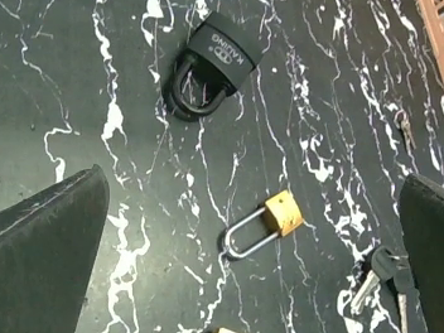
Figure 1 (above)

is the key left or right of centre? right
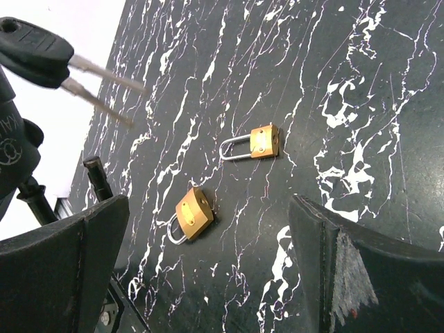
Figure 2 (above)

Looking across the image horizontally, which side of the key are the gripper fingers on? right
